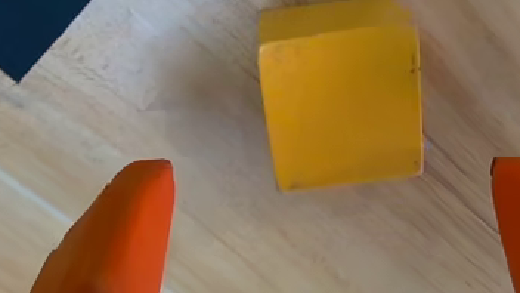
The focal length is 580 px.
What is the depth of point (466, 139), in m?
0.191
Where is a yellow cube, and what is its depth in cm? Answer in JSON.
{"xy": [339, 62], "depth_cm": 13.6}
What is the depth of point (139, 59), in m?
0.172
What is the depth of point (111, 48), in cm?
17.0
